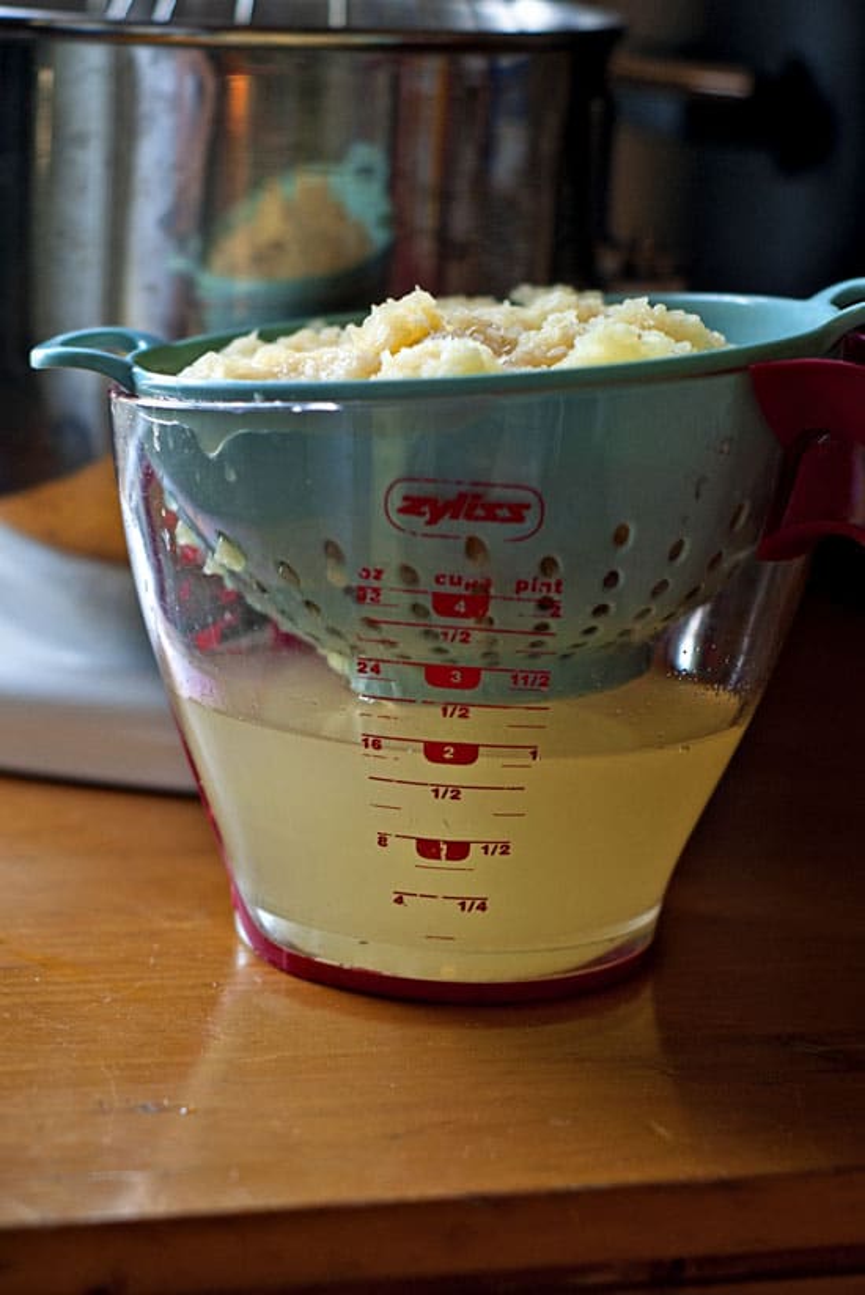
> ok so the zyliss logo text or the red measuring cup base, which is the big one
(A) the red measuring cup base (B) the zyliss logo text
(A) the red measuring cup base
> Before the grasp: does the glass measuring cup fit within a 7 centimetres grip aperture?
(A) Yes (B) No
(B) No
